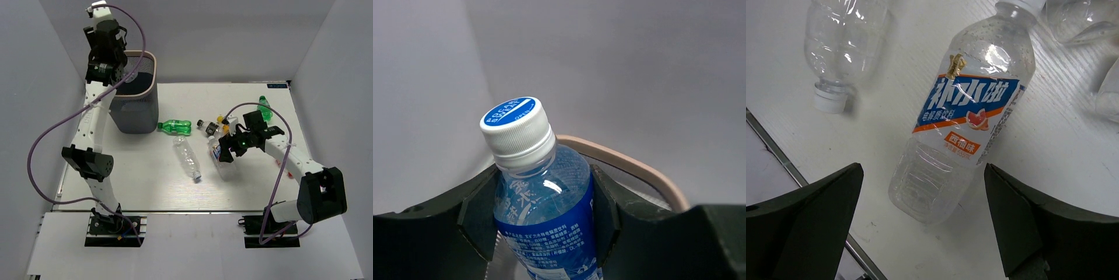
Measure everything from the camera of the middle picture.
**Question:** From the fingertips, how far forward (along the gripper axis) is the bin at [617, 158]? Report lengths in mm.
**Answer:** Approx. 107 mm.

**Question:** Give the distance from the end effector fingertips to the blue-labelled bottle at [542, 221]. Report lengths in mm.
**Answer:** Approx. 52 mm.

**Question:** The bin at [617, 158], relative to the gripper: left side or right side?
**Answer:** Right.

